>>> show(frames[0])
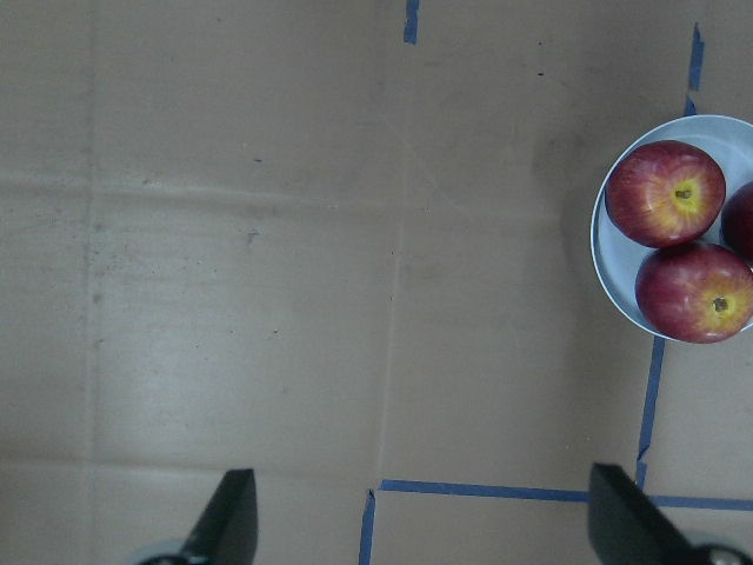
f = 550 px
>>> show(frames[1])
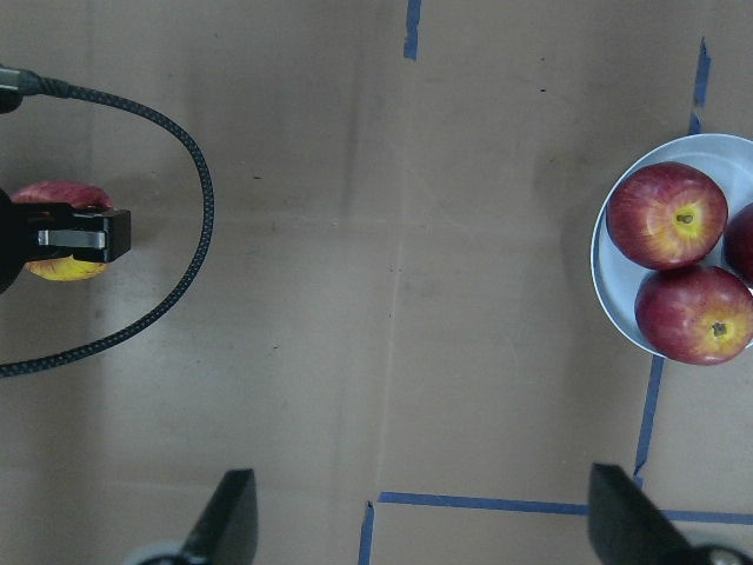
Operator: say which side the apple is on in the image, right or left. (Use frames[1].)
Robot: right
